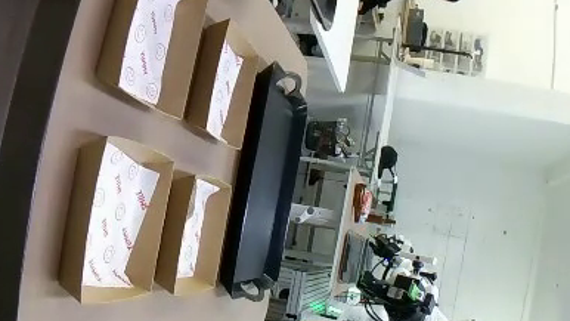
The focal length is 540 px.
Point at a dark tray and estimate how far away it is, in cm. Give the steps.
Position in the image: (242, 247)
Opposite edges: (245, 297), (284, 72)
Span in the image = sqrt((284 - 245)^2 + (297 - 72)^2) = 228 px
True span ≈ 40.6 cm
Depth = focal length * true span / span in the image = 540 * 40.6 / 228 = 96.2 cm
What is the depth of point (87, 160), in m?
0.433
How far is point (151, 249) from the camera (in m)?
0.560
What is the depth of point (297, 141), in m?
1.084
